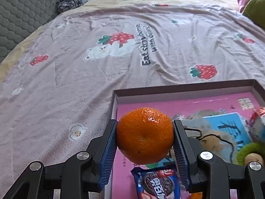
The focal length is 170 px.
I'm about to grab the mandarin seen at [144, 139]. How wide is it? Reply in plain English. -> My estimate is 3.7 cm.
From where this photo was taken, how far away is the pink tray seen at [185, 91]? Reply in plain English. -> Somewhere near 31.0 cm.
